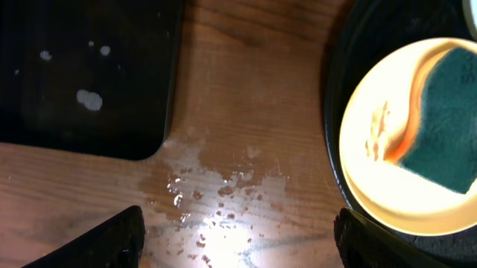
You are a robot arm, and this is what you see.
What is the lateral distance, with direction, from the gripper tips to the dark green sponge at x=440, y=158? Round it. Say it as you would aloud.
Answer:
eighteen centimetres right
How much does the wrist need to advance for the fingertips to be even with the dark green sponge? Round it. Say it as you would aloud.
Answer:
eleven centimetres
